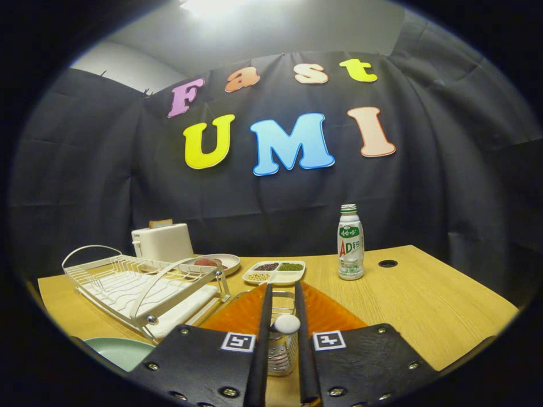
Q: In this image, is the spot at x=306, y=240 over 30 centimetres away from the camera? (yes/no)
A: yes
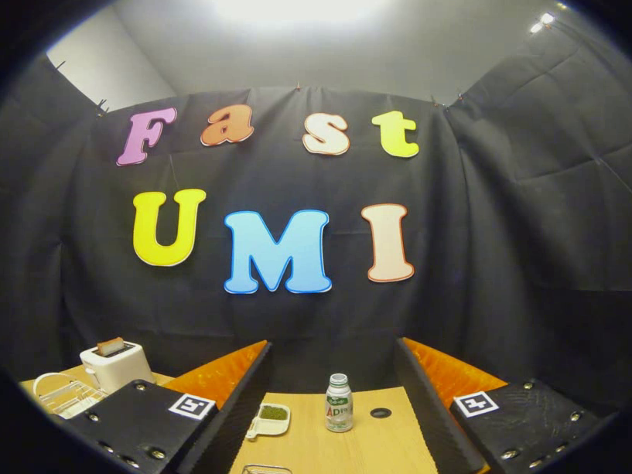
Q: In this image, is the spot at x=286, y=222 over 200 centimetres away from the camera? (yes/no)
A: no
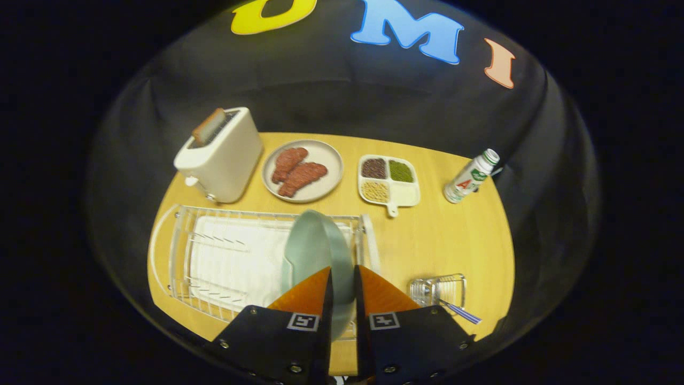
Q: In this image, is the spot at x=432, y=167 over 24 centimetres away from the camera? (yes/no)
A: yes
